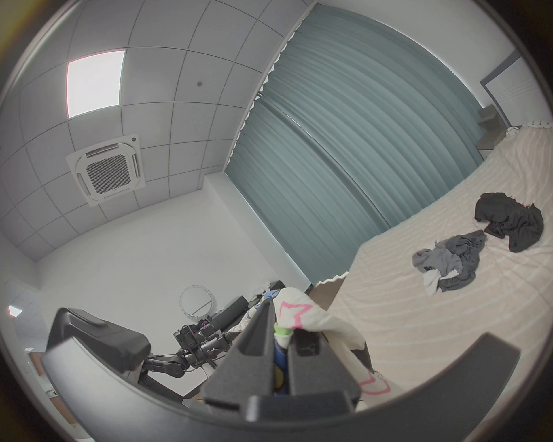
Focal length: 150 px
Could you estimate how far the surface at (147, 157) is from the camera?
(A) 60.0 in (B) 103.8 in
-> (A)
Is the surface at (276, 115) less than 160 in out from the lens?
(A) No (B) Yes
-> (B)
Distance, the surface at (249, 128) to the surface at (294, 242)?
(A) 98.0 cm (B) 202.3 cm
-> (B)
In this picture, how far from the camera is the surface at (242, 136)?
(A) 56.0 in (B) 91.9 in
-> (B)
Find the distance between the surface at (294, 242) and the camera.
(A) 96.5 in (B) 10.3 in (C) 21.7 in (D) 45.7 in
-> (A)
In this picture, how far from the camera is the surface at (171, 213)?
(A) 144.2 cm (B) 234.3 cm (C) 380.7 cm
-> (B)
